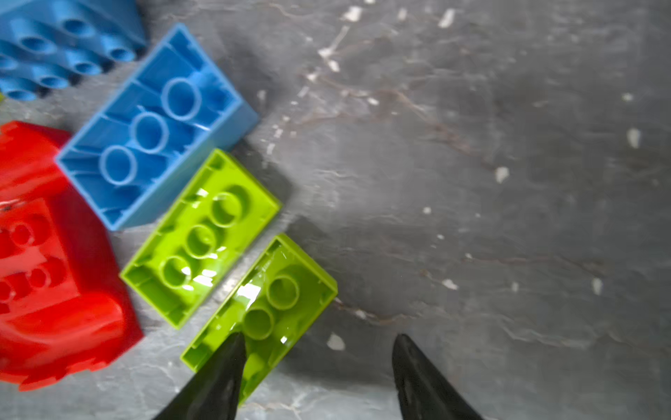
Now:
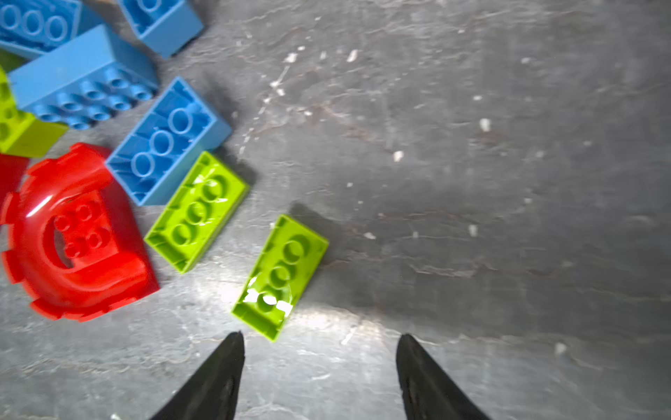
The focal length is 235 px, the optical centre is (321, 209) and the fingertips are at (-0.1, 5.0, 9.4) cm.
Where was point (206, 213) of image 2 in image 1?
[215, 241]
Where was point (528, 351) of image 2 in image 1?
out of view
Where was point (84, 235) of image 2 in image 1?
[22, 267]
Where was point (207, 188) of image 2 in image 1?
[219, 205]
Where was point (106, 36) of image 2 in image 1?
out of view
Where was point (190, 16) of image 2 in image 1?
out of view
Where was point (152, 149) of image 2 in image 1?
[133, 141]
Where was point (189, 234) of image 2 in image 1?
[189, 270]
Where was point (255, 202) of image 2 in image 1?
[287, 226]
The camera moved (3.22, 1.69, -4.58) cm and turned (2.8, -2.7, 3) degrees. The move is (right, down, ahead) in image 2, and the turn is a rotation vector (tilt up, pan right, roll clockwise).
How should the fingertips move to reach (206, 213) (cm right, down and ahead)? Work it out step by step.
In image 1: (215, 241)
Lens distortion: small
With the camera's turn undone = (215, 241) rotated by (-2.8, 2.7, -3) degrees = (229, 257)
Disparity in y = 257 − 213 = 44 px
Pixels from centre = 257 − 209 = 48 px
Depth = (focal length × move down − pixels from centre × move ahead) ÷ disparity = (235 × 1.69 − 48 × (-4.58)) ÷ 44 = (397.15 − (-219.84)) ÷ 44 = 616.99 ÷ 44 = 14.0 cm
Right of the camera = (x − centre x) × depth ÷ focal length = (206 − 321) × 14.0 ÷ 235 = -6.9 cm
Down from the camera = (y − centre y) × depth ÷ focal length = (213 − 209) × 14.0 ÷ 235 = 0.2 cm
Offset = (right, down, depth) − fingertips = (-6.9, 0.2, 14.0) − (-0.1, 5.0, 9.4) = (-6.8, -4.8, 4.6) cm
Between the fingers? no
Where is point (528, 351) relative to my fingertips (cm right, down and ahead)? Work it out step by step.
In image 1: out of view, so can't triangulate
Depth ≈ 13.5 cm
Right of the camera ≈ 12.0 cm
Down from the camera ≈ 7.7 cm
Offset = (right, down, depth) − fingertips = (12.0, 7.7, 13.5) − (-0.1, 5.0, 9.4) = (12.1, 2.7, 4.1) cm
Between the fingers? no
